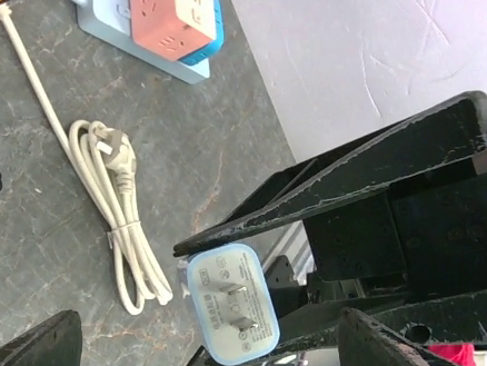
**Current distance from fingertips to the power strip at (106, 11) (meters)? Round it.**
0.40 m.

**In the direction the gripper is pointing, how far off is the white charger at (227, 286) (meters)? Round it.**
0.02 m.

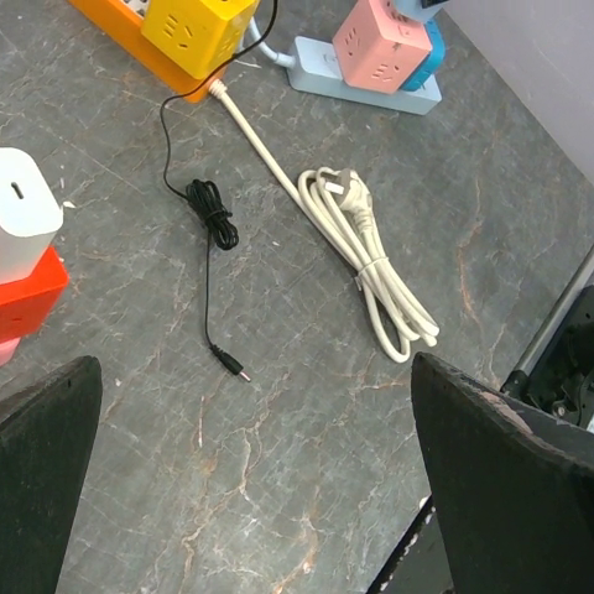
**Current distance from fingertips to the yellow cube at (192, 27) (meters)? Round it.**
0.32 m.

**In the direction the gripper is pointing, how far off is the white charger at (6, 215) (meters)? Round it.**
0.08 m.

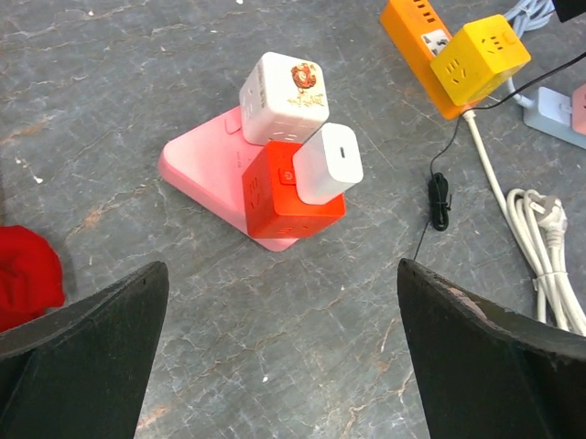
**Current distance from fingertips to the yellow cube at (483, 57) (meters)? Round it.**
0.35 m.

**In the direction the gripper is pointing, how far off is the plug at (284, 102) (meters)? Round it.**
0.18 m.

